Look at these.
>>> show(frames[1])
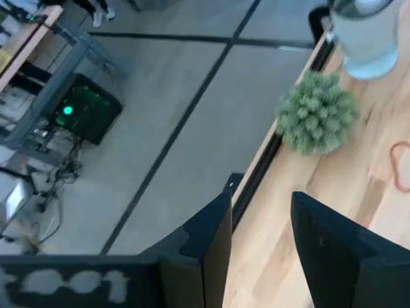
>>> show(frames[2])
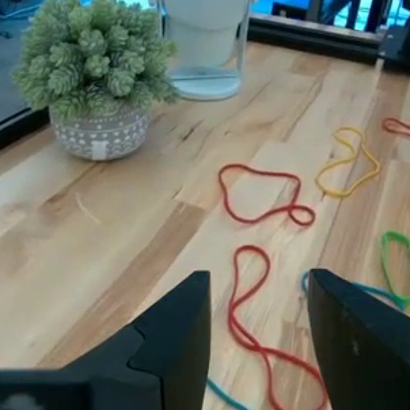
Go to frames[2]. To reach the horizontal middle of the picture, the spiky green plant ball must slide right.
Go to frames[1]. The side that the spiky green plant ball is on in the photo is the right.
